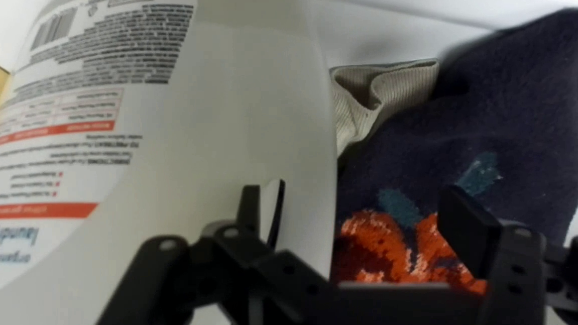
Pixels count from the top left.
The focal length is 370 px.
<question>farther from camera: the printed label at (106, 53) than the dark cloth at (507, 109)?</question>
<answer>no</answer>
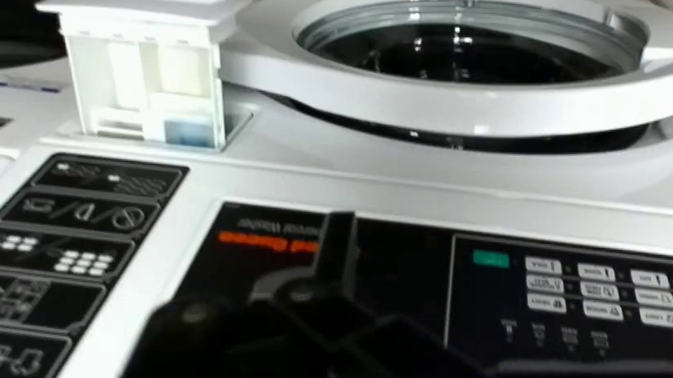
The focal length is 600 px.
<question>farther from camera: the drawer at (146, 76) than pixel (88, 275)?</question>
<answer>yes</answer>
